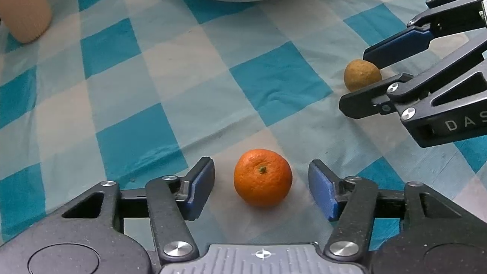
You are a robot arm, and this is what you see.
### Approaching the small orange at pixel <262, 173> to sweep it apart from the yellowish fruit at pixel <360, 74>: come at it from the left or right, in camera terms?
right

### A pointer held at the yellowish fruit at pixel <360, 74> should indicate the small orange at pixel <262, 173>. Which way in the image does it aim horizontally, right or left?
left

